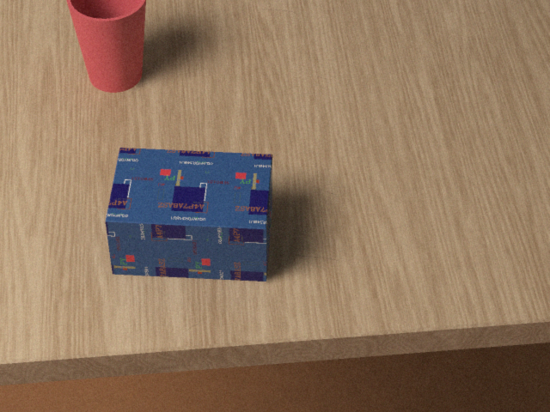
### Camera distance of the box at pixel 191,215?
Approximately 93.1 centimeters

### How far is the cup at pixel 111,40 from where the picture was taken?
Approximately 105.6 centimeters

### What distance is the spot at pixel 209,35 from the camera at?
Approximately 116.0 centimeters

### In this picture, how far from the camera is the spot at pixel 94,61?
Approximately 108.1 centimeters

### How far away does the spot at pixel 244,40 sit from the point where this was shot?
Approximately 115.5 centimeters

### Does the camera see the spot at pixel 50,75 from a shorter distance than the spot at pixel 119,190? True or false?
False

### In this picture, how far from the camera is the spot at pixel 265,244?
Approximately 93.5 centimeters

